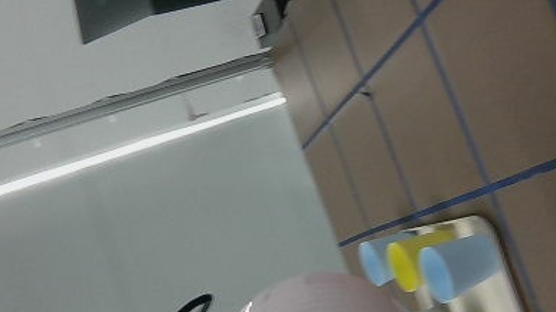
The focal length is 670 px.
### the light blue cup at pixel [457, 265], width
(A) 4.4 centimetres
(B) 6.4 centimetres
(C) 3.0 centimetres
B

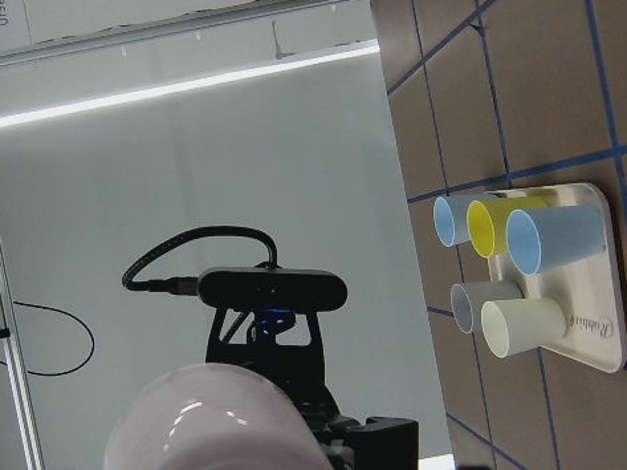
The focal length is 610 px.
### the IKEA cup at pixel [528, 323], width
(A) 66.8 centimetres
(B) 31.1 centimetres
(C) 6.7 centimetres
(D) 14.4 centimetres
C

